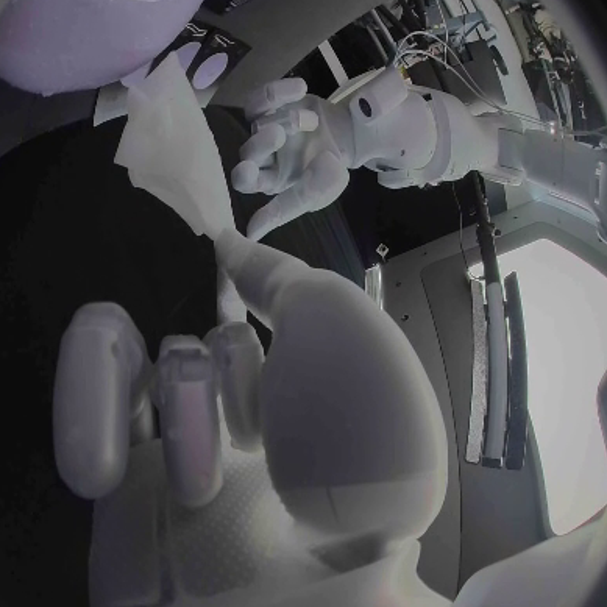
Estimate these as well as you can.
For this photo, is the point at x=237, y=127 or the point at x=434, y=276 closer to the camera?
the point at x=237, y=127
Measure the point at x=411, y=231 to the point at x=239, y=86, straight line. In cm, please.
301cm
What's the distance from my viewpoint to the point at x=406, y=252 in cm?
299cm
What's nearer the camera in this picture, the point at x=239, y=86 or the point at x=372, y=241?
the point at x=239, y=86
The point at x=417, y=264 — depth in cm?
265cm
camera to the point at x=411, y=231 distance pls
In cm, please.
284cm
